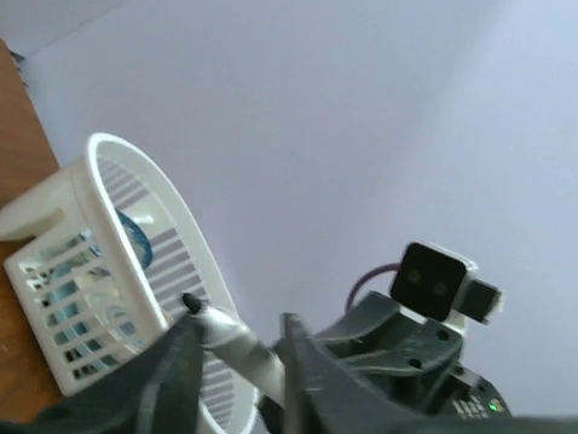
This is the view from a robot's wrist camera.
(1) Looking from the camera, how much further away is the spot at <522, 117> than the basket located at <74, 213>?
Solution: Something like 0.251m.
